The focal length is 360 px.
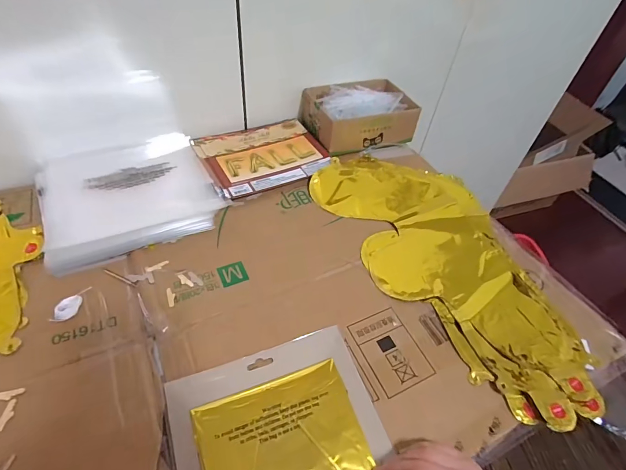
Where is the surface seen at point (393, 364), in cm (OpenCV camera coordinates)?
(9.0, 14.6, 41.0)

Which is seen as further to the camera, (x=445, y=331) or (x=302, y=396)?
(x=445, y=331)

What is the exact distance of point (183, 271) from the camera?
0.466 metres

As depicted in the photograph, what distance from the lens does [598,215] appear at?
1911 millimetres

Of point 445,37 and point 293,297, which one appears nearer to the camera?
point 293,297

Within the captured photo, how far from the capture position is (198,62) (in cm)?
61.7

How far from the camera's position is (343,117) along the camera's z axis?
672mm

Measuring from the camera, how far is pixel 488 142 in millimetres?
1367

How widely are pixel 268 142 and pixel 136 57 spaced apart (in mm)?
244

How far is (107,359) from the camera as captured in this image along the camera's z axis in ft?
1.258

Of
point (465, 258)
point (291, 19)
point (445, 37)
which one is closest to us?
point (465, 258)

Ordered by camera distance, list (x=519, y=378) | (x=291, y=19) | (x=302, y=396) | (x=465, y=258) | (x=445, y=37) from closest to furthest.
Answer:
1. (x=302, y=396)
2. (x=519, y=378)
3. (x=465, y=258)
4. (x=291, y=19)
5. (x=445, y=37)

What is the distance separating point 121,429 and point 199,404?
0.071m

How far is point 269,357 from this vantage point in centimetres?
39.9

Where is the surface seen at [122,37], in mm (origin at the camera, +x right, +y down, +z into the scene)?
(-290, -300, 555)

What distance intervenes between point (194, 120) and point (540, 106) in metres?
1.064

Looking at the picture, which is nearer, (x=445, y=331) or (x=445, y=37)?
(x=445, y=331)

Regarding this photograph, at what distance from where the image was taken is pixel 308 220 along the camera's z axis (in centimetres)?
54.5

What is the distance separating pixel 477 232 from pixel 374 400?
0.990 feet

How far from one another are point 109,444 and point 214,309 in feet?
0.524

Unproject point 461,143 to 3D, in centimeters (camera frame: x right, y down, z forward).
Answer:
(59.2, -36.4, 144.6)

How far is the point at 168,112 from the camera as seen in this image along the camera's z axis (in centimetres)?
63.7

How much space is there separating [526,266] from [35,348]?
62.6 centimetres
